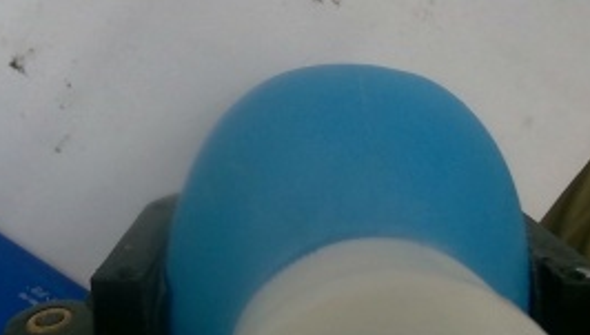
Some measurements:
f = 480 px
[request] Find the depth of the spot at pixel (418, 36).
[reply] 23.9 cm
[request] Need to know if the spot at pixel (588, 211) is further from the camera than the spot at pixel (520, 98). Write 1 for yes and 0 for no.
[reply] 1
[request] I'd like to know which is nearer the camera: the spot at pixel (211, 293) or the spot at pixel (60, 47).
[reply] the spot at pixel (211, 293)
